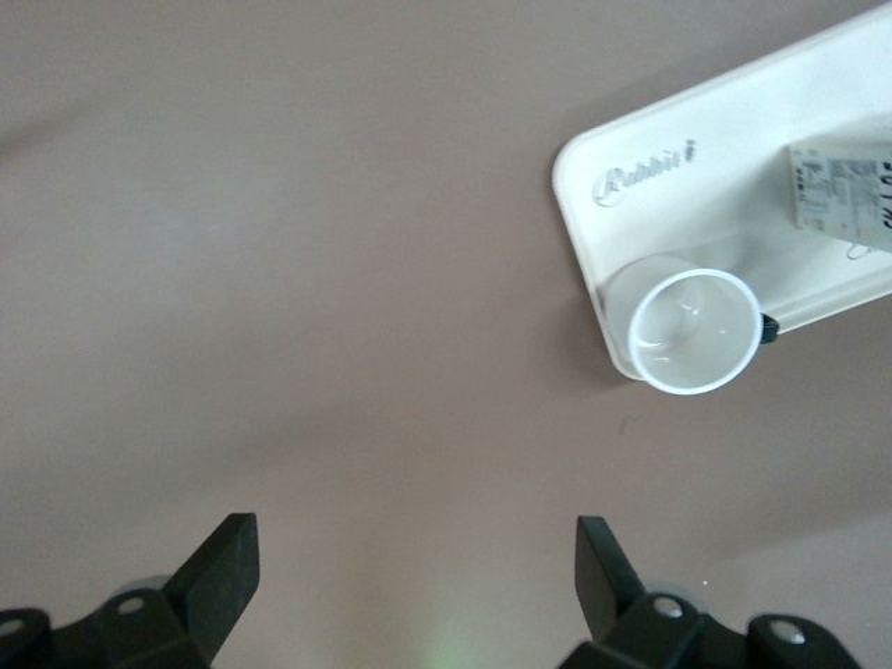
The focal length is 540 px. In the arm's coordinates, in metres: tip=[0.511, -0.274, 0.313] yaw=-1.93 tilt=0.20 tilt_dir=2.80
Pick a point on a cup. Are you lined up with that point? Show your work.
Cup: pixel (693, 332)
Spot straight below the gripper: (436, 309)
Error right in the image ≈ 0.225 m
Error up in the image ≈ -0.024 m
Image right, in the arm's axes = (cos(yaw), sin(yaw)) = (cos(-1.93), sin(-1.93)) = (-0.352, -0.936)
Image up, in the arm's axes = (-sin(yaw), cos(yaw)) = (0.936, -0.352)
Move = error right · image right + error up · image up = 0.225 · (-0.352, -0.936) + (-0.024) · (0.936, -0.352) = (-0.102, -0.202) m
Target = tip + move = (0.511, -0.274) + (-0.102, -0.202) = (0.409, -0.476) m
Distance to move = √((-0.102)² + (-0.202)²) = 0.226 m
Lined up (within 0.02 m)? 0.226 ≥ 0.02, so no
